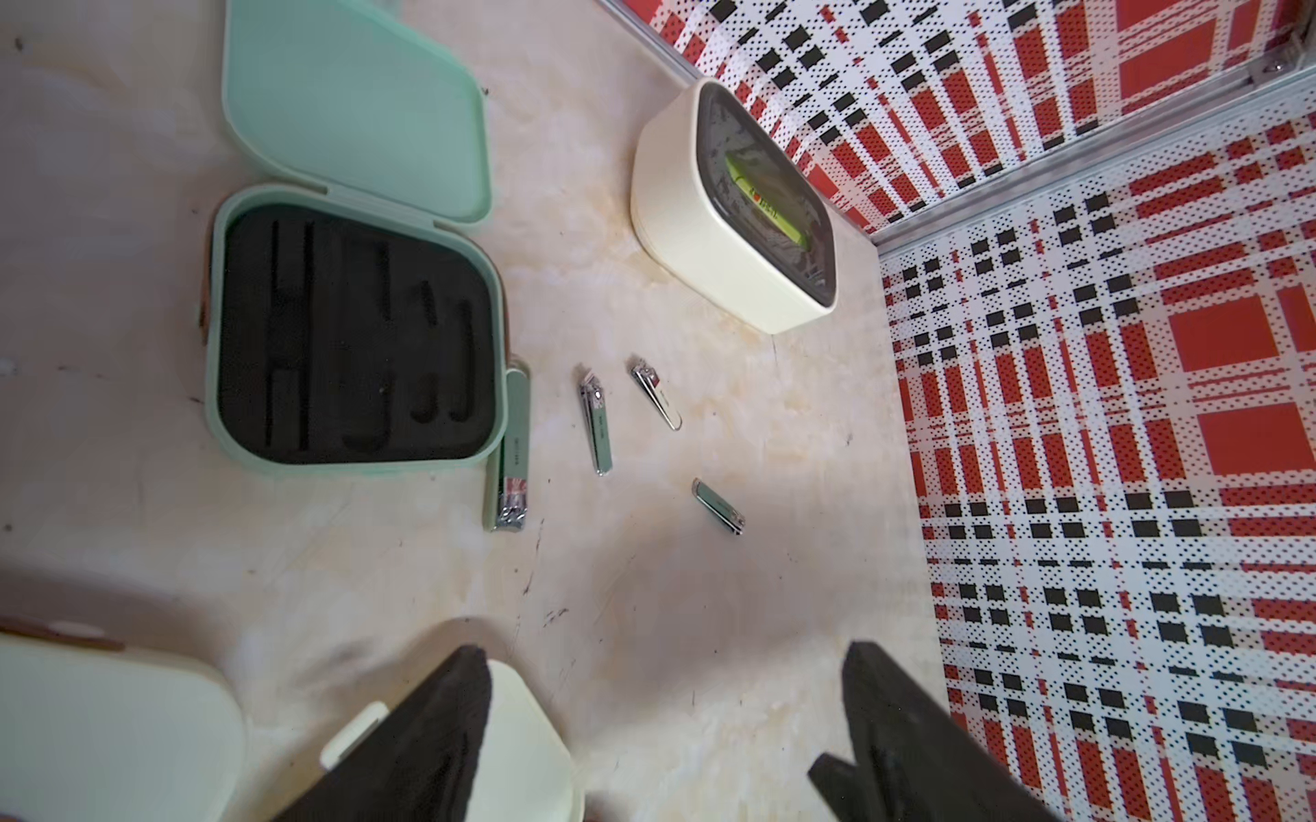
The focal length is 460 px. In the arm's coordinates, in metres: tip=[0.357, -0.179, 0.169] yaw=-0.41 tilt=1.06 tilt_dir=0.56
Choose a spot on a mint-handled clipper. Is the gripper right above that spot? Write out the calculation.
Mint-handled clipper: pixel (509, 460)
Where the gripper would land: (412, 621)
Error right in the picture: about 0.030 m
Error up in the picture: about 0.067 m
Picture right, in the arm's axes = (cos(yaw), sin(yaw)) = (cos(-0.41), sin(-0.41)) = (0.917, -0.399)
Picture up, in the arm's axes = (-sin(yaw), cos(yaw)) = (0.399, 0.917)
Move = error right * picture right + error up * picture up = 0.030 * (0.917, -0.399) + 0.067 * (0.399, 0.917) = (0.054, 0.049) m
Target = tip + move = (0.357, -0.179) + (0.054, 0.049) = (0.411, -0.130) m
Length of the move = sqrt(0.054^2 + 0.049^2) = 0.073 m
Lined up (within 0.02 m)? 0.073 >= 0.02, so no
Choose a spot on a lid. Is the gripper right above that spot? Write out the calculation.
Lid: pixel (354, 104)
Where the gripper would land: (412, 621)
Error right in the picture: about -0.063 m
Error up in the picture: about 0.208 m
Picture right, in the arm's axes = (cos(yaw), sin(yaw)) = (cos(-0.41), sin(-0.41)) = (0.917, -0.399)
Picture up, in the arm's axes = (-sin(yaw), cos(yaw)) = (0.399, 0.917)
Move = error right * picture right + error up * picture up = -0.063 * (0.917, -0.399) + 0.208 * (0.399, 0.917) = (0.025, 0.216) m
Target = tip + move = (0.357, -0.179) + (0.025, 0.216) = (0.382, 0.037) m
Length of the move = sqrt(0.025^2 + 0.216^2) = 0.217 m
Lined up (within 0.02 m)? 0.217 >= 0.02, so no
